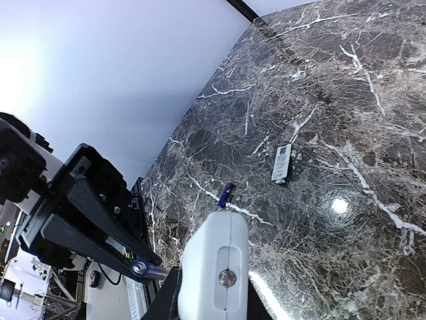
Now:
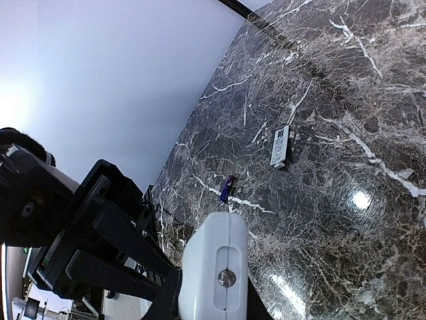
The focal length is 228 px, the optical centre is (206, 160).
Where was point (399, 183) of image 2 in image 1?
[387, 214]
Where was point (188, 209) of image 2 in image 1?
[182, 209]
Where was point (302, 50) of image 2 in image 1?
[310, 70]
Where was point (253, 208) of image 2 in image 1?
[252, 217]
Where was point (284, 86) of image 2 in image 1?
[289, 103]
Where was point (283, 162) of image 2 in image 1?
[284, 179]
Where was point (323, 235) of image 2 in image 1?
[316, 250]
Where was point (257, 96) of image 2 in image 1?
[261, 107]
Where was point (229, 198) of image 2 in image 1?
[227, 204]
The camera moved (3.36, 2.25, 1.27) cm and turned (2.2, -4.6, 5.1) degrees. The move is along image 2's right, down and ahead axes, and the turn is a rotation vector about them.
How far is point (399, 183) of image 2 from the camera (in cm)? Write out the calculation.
In image 1: (387, 214)
Lens distortion: too large to triangulate
Depth by eye ≈ 13.0 cm
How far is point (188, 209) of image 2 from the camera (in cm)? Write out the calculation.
In image 1: (182, 209)
Lens distortion: small
Corrected for the turn = (182, 209) rotated by (-2.2, 4.6, -5.1) degrees = (205, 219)
Parallax in x = 205 - 188 = 17 px
Pixels from centre = 205 - 206 = -1 px
Depth = (focal length · move right - pixels from centre · move ahead) / parallax = (228 · 3.36 - (-1) · 1.27) / 17 = (766.08 - (-1.27)) / 17 = 767.35 / 17 = 45.1 cm
